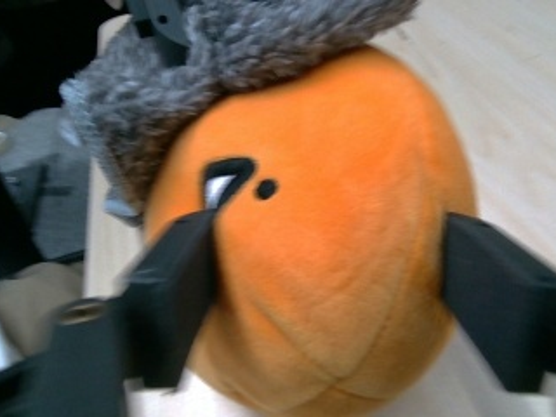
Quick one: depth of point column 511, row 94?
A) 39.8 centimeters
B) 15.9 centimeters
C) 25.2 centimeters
C

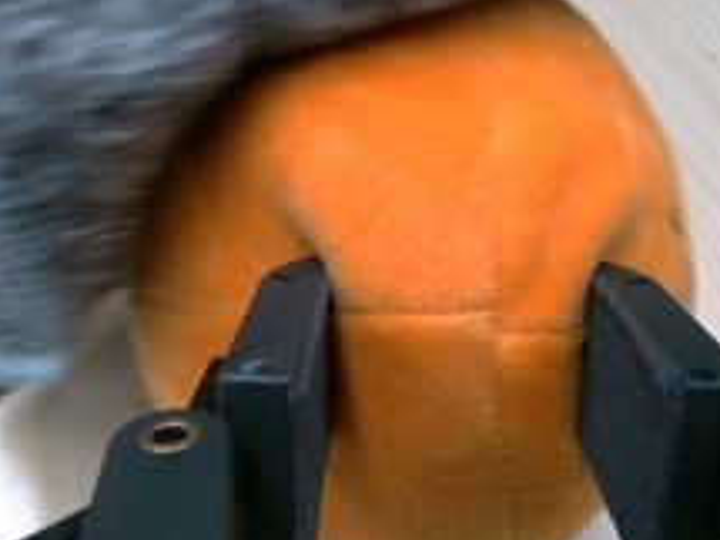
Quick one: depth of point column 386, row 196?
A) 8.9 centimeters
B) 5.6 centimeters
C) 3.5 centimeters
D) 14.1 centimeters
A

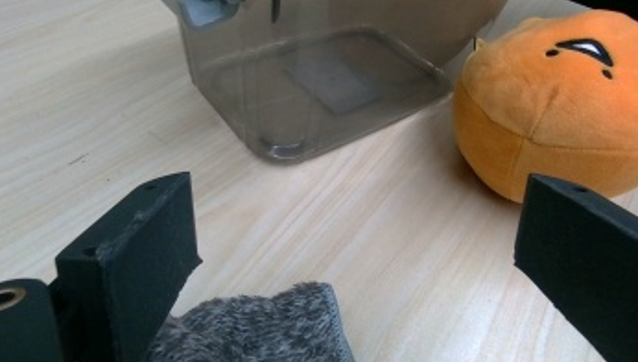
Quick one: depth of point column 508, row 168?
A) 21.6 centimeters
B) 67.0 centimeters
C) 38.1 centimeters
A

